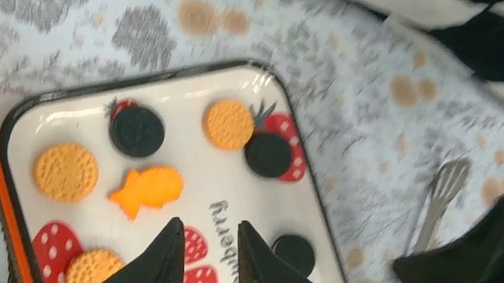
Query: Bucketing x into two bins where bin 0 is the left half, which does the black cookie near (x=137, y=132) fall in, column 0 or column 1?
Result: Column 0.
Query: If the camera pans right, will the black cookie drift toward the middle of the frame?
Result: No.
